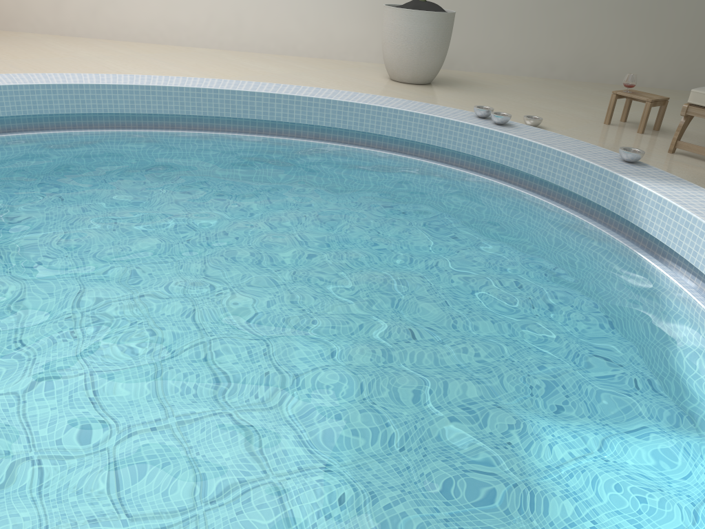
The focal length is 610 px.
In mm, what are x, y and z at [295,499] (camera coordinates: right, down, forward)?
(-148, 604, 1568)

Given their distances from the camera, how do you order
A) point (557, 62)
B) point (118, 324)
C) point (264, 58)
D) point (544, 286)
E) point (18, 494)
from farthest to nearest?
point (557, 62)
point (264, 58)
point (544, 286)
point (118, 324)
point (18, 494)

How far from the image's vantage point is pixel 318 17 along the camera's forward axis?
6.43 m

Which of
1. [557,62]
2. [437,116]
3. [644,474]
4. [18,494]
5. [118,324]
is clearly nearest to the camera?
[18,494]

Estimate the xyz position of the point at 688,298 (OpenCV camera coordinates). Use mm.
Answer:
(1533, 156, 2789)

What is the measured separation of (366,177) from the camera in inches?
155

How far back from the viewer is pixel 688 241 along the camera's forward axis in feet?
9.31

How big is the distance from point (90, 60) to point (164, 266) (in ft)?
11.8

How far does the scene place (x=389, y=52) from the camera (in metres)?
5.57

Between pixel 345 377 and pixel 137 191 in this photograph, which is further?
pixel 137 191

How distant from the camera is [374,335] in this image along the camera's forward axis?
229cm

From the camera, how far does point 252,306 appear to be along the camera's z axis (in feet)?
7.88

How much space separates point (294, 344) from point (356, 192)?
166 cm

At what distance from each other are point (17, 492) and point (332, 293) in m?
1.35

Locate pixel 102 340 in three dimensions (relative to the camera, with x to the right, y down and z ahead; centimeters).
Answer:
(-86, 26, 211)

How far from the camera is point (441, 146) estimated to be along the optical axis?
4.26m

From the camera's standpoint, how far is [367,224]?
3.24 metres

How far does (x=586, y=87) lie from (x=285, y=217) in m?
4.53

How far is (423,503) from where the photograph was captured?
1595 mm

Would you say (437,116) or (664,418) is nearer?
(664,418)

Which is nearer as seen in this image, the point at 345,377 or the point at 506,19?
the point at 345,377

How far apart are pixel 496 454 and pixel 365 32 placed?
5.62 meters

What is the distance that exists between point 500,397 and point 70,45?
571 centimetres
